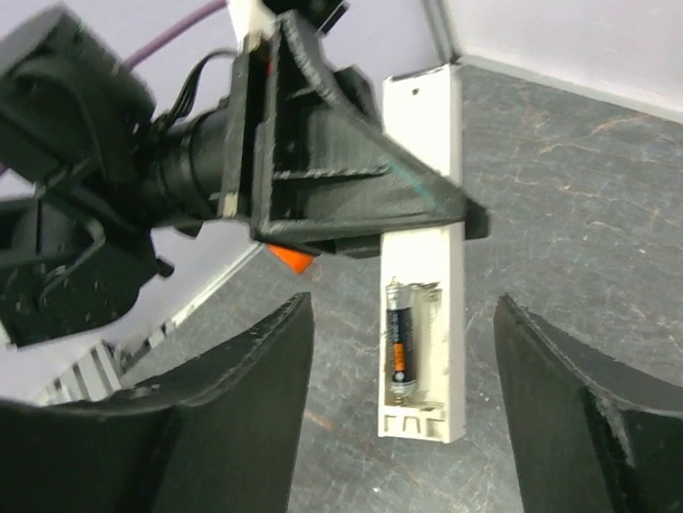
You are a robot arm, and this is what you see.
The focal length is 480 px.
The straight-line distance between the gripper tips and the remote control at (443,312) is 3.8 cm.
